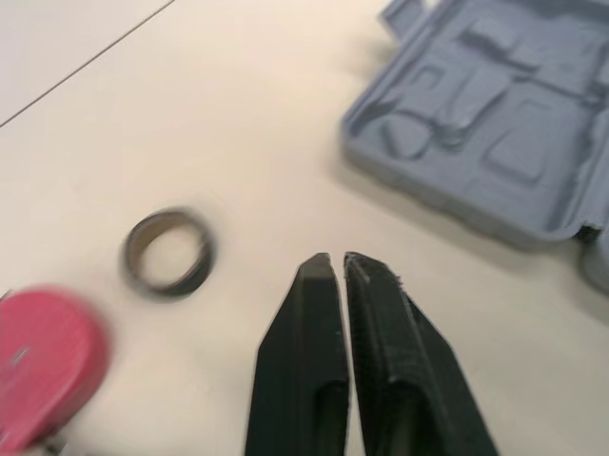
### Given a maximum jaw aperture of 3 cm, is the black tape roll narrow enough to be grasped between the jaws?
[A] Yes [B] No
B

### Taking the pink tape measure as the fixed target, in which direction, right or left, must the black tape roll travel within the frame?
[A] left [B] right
A

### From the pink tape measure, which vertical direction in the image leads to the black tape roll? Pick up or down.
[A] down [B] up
B

